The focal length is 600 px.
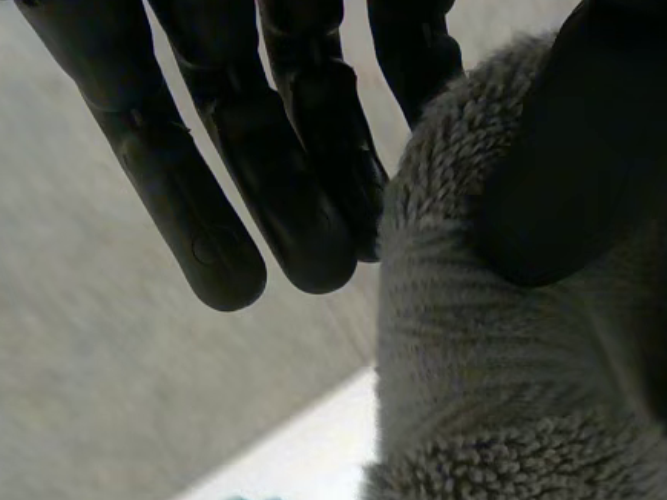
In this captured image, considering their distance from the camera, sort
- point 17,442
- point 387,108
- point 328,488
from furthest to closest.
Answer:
point 387,108, point 17,442, point 328,488

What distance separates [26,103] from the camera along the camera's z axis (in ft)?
1.934

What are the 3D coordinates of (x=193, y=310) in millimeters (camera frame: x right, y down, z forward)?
(-141, 63, 629)

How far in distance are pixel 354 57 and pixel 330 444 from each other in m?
0.416

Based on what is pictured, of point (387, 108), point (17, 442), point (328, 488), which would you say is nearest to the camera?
point (328, 488)

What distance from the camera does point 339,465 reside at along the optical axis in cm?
48.7

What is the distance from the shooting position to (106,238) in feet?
1.990

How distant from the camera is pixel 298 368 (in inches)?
25.97

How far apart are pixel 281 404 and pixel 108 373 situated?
17.8 cm

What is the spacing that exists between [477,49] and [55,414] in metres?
0.610

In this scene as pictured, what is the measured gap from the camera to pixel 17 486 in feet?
1.898

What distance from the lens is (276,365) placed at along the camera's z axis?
653mm

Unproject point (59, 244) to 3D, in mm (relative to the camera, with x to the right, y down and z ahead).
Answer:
(-257, -4, 594)

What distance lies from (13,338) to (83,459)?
134mm

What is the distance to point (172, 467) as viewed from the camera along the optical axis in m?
0.619

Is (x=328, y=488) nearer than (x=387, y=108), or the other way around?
(x=328, y=488)

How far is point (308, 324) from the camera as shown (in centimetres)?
66.4

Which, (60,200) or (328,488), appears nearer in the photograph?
(328,488)

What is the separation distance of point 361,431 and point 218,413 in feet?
0.593

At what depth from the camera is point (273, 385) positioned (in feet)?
2.137

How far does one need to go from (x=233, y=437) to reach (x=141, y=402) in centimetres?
10.1

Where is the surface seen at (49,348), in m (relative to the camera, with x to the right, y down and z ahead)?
(-0.268, 0.095, 0.590)
